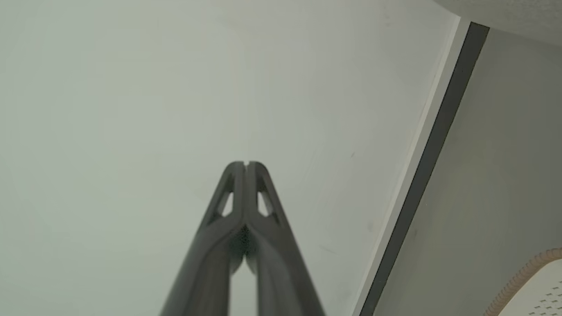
The spot at column 22, row 258 — depth? No need to be exact.
Answer: 76 centimeters
The spot at column 362, row 309 vs the spot at column 428, row 256: is the first one nearer the camera? Return a boolean.
Answer: False
Which is more close to camera, the spot at column 94, row 95 or the spot at column 436, row 260?
Answer: The spot at column 94, row 95
how far apart the spot at column 68, row 115 and the spot at column 362, row 309
No need to be exact.
Answer: 92 centimeters
Find the distance between the spot at column 68, row 115 and the camera. No need to be exact.
Answer: 62 centimeters
Tell me the distance from the viewpoint to the spot at column 9, row 177. No need to be exact.
Answer: 66 centimeters
